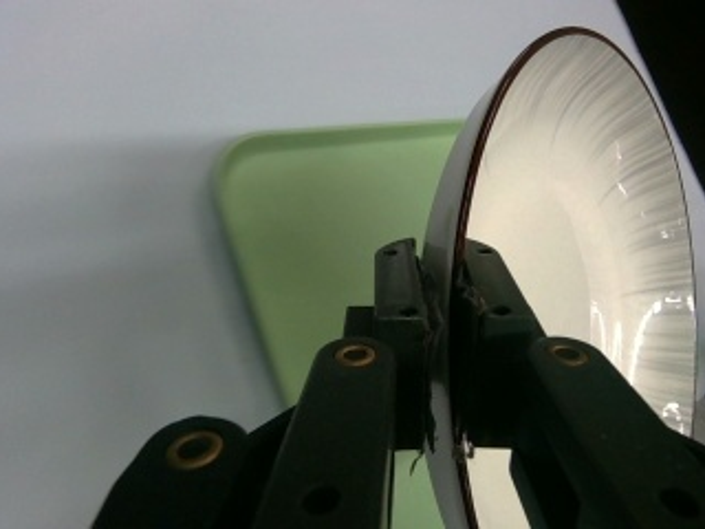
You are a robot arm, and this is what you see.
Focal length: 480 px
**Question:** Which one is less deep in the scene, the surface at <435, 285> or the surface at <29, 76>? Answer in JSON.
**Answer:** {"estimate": "surface at <435, 285>"}

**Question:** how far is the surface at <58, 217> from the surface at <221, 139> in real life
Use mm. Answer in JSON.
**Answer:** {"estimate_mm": 90}

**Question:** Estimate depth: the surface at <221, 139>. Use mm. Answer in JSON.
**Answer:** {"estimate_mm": 270}

